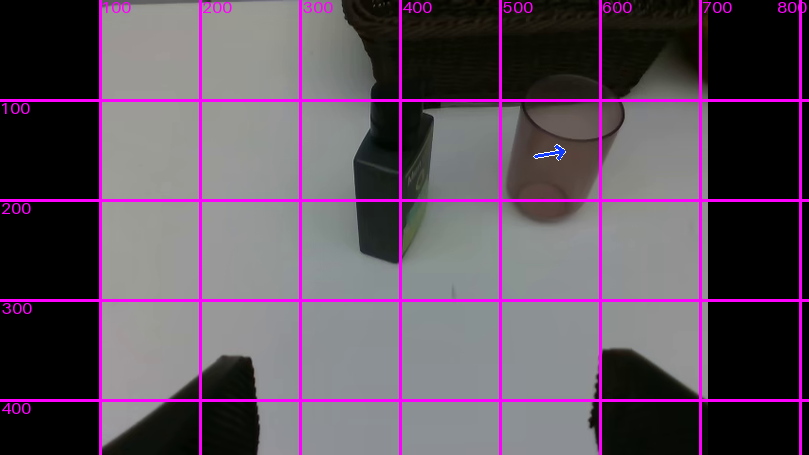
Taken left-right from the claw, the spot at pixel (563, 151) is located 9.9 centimeters to the right.
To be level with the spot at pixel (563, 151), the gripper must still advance 26.8 centimeters.
